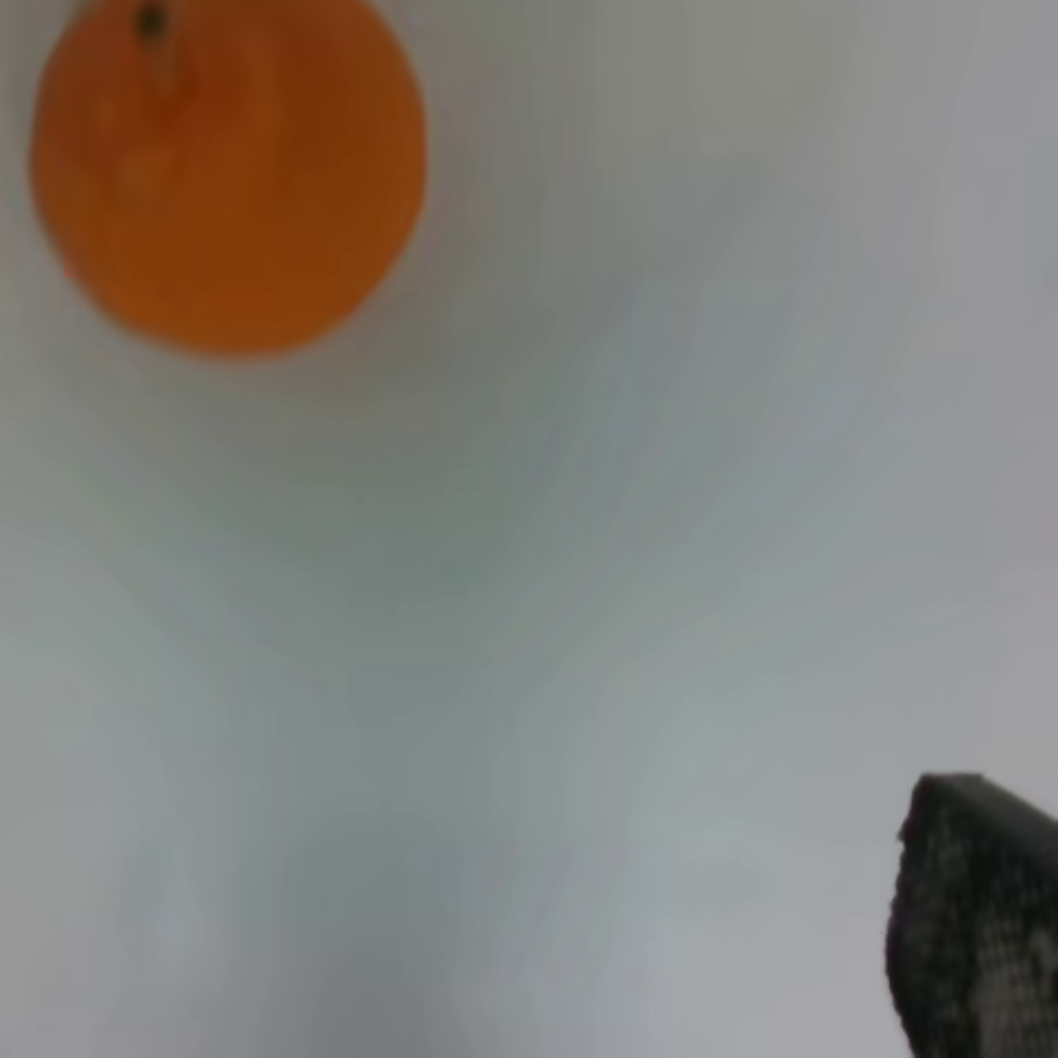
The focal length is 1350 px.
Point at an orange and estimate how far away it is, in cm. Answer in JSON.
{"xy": [229, 171], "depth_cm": 29.4}
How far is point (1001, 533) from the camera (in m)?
0.34
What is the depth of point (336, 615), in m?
0.34
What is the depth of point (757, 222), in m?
0.34
